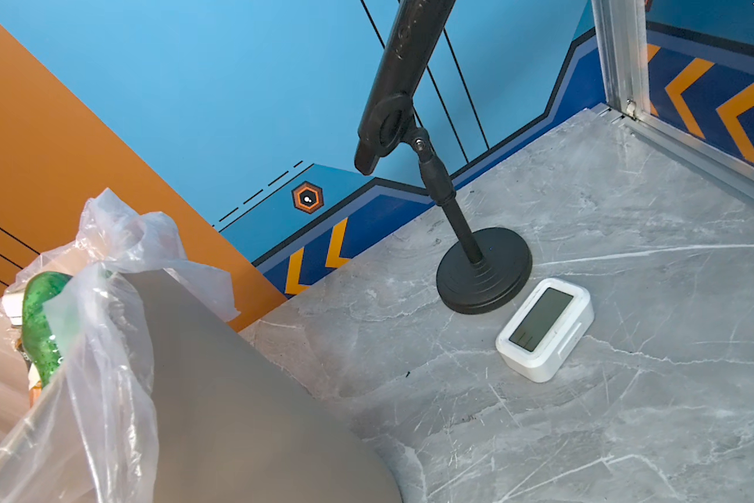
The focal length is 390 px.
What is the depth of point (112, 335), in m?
0.140
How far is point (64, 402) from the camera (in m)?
0.129
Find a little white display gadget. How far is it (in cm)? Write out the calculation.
Location: (535, 342)
Edges: (515, 370), (576, 285)
Size in the image = √((576 − 515)² + (370 − 285)²) = 105 px
True size ≈ 9.3 cm
Depth = focal length × true size ÷ size in the image = 390 × 9.3 ÷ 105 = 34.5 cm
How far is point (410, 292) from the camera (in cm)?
51.5
